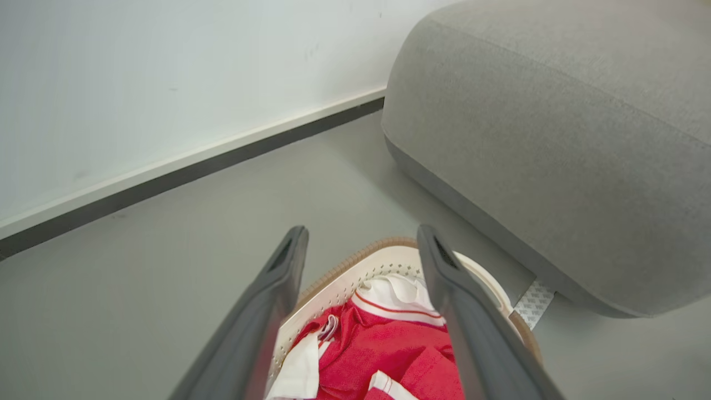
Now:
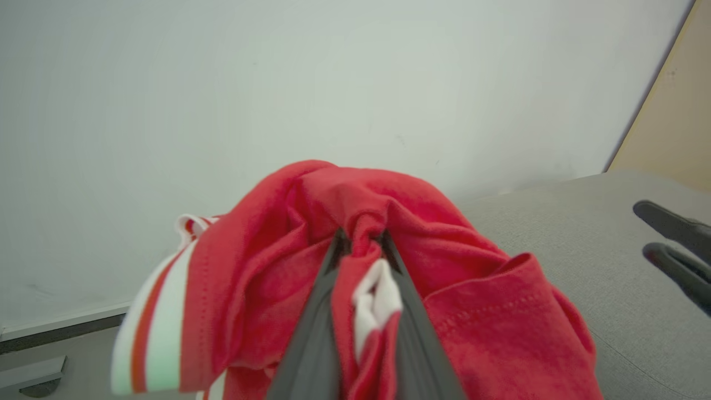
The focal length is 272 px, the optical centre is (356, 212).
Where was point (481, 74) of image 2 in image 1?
out of view
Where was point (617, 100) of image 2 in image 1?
out of view
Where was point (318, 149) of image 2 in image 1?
out of view
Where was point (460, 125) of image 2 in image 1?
out of view
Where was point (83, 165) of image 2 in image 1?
out of view
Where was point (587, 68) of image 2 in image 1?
out of view
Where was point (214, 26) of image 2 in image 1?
out of view
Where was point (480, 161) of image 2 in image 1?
out of view
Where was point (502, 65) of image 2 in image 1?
out of view
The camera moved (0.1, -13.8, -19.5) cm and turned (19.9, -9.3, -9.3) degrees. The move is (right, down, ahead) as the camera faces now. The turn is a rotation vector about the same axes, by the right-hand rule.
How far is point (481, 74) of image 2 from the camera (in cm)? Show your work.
In image 1: out of view, so can't triangulate
Depth by eye: about 79.1 cm
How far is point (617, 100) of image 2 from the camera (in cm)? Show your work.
In image 1: out of view, so can't triangulate
Depth by eye: about 118.9 cm
